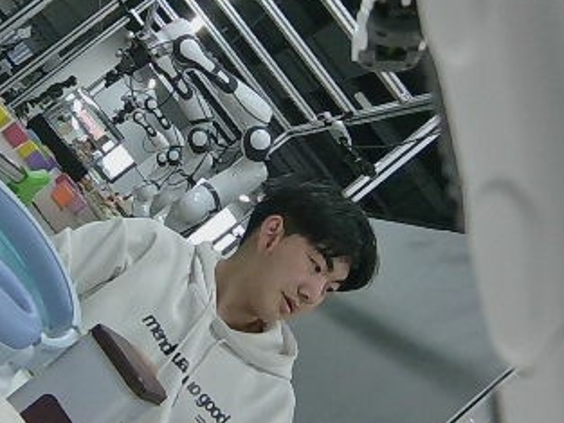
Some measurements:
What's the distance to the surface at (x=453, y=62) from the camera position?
Roughly 8cm
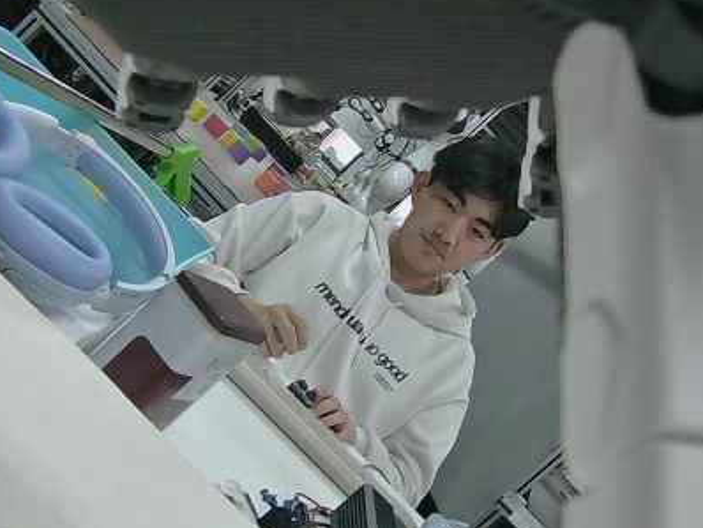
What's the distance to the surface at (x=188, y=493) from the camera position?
Roughly 45cm
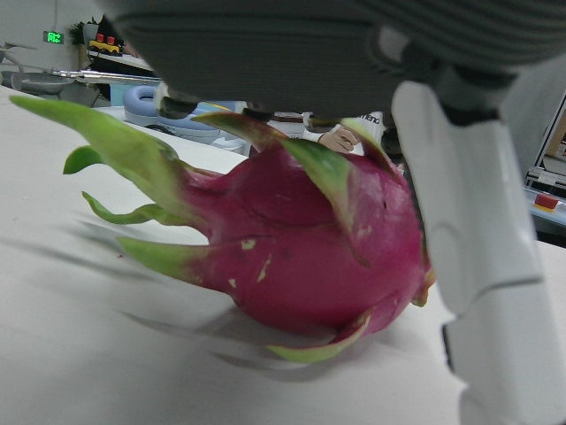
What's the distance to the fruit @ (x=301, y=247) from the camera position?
Roughly 17cm
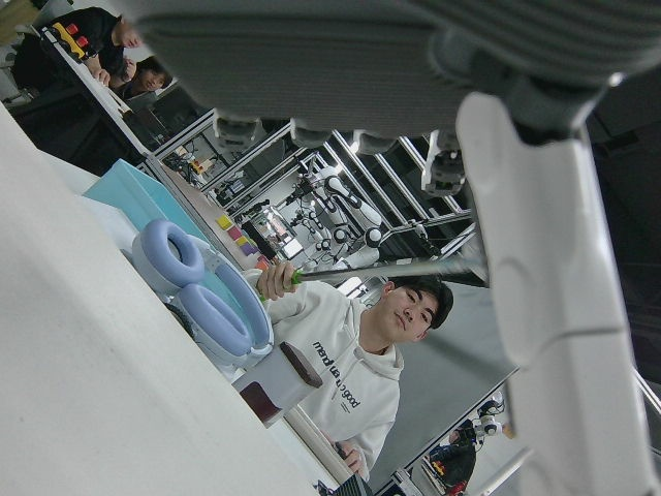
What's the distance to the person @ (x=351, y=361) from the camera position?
Roughly 136cm
